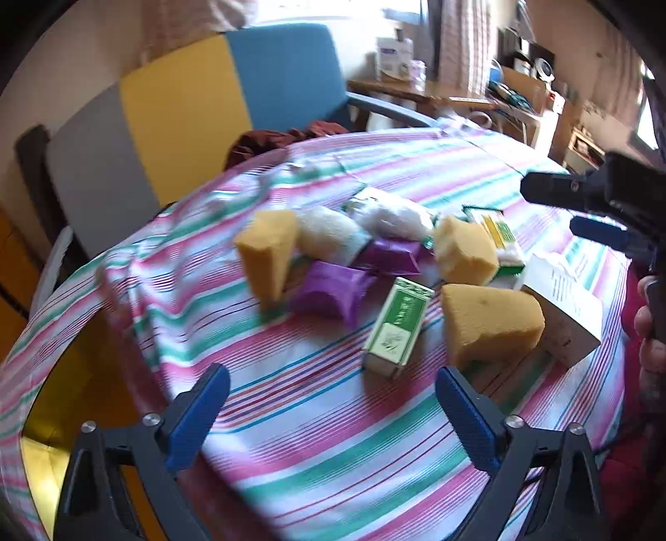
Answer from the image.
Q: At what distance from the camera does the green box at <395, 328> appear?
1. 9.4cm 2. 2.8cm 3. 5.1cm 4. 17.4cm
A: 4
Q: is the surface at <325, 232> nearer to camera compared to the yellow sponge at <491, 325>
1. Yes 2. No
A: 2
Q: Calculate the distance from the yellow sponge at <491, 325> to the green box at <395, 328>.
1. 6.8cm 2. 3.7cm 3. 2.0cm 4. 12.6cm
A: 1
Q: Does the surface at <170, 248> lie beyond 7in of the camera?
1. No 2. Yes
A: 2
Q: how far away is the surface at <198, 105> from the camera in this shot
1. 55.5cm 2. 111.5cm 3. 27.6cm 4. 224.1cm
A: 1
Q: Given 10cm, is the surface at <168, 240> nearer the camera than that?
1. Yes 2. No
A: 2
